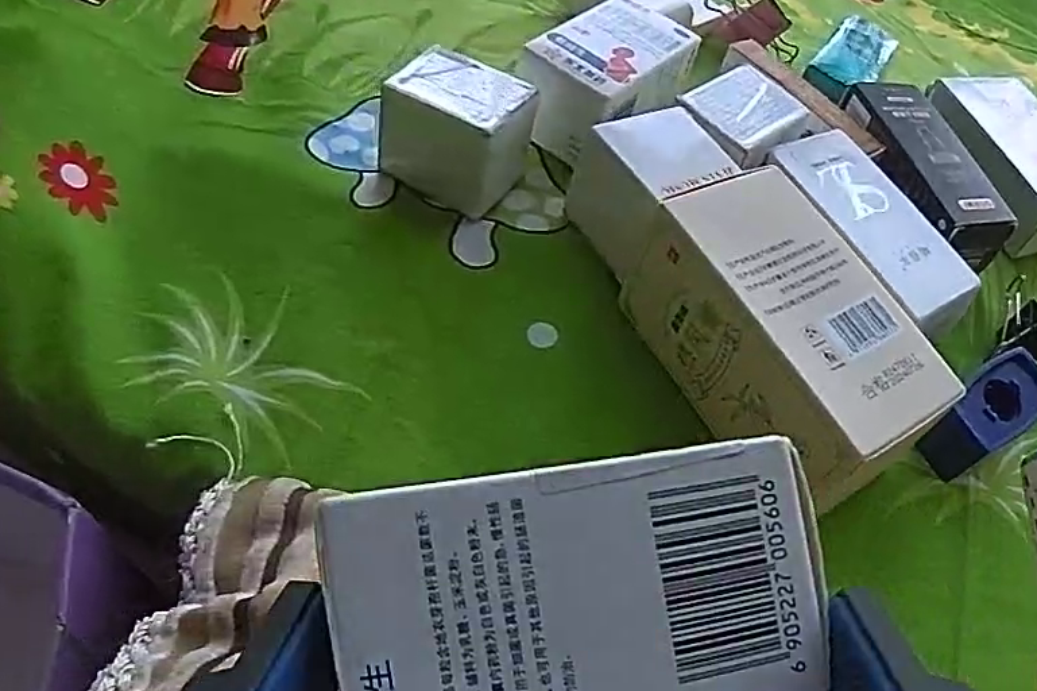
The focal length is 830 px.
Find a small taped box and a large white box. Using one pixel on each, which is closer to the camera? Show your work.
Small taped box: pixel (452, 114), depth ~ 25.8 cm
Large white box: pixel (519, 620), depth ~ 10.4 cm
Comparison: 10.4 < 25.8
Answer: large white box
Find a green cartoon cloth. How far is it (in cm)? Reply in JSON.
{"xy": [115, 212], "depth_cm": 25.8}
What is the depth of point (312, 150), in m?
0.287
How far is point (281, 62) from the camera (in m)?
0.316
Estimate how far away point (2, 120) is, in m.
0.240
